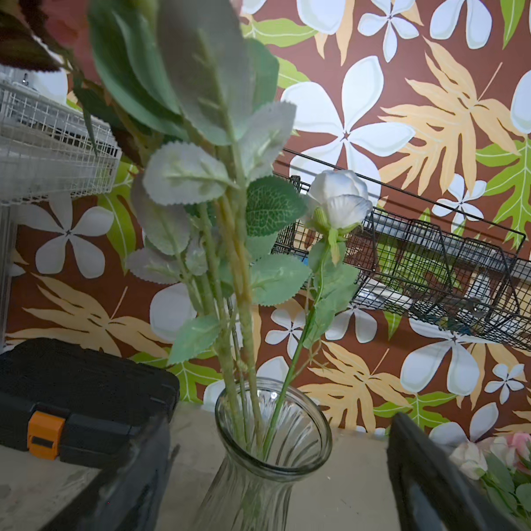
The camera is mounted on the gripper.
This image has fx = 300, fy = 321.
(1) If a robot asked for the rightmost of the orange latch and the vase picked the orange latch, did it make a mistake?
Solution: yes
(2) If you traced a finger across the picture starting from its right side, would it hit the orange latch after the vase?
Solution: yes
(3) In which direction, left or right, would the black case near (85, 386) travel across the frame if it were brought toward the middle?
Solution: right
